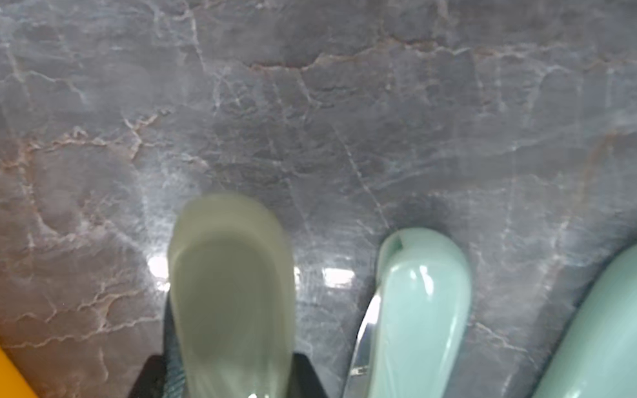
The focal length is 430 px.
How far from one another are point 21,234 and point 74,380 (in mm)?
52

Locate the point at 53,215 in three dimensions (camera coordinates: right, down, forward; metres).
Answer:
(-0.072, 0.005, 0.108)

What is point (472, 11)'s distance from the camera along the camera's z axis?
0.314 feet

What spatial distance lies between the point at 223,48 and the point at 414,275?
0.067 metres

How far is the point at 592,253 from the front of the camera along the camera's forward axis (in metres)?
0.127

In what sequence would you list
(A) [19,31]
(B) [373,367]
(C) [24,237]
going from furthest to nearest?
1. (B) [373,367]
2. (C) [24,237]
3. (A) [19,31]

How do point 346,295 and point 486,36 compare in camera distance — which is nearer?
point 486,36

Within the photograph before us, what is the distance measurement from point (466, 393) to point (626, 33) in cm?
9.8

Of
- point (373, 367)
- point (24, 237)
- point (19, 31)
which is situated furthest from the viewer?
point (373, 367)

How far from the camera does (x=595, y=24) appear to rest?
0.328ft

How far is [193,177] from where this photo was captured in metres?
0.107

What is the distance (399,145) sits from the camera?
10.8cm

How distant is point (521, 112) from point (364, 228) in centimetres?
4.3

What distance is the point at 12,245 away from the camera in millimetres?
111

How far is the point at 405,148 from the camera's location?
109 millimetres

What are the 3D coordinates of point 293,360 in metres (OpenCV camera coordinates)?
(-0.006, 0.027, 0.086)

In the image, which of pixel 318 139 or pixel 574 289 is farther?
pixel 574 289

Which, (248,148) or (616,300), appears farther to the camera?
(616,300)

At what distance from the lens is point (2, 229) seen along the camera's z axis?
0.356ft

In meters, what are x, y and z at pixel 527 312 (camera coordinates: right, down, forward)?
(0.052, 0.026, 0.135)

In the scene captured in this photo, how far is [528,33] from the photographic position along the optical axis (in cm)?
9.9

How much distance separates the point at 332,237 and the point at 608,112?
65 mm
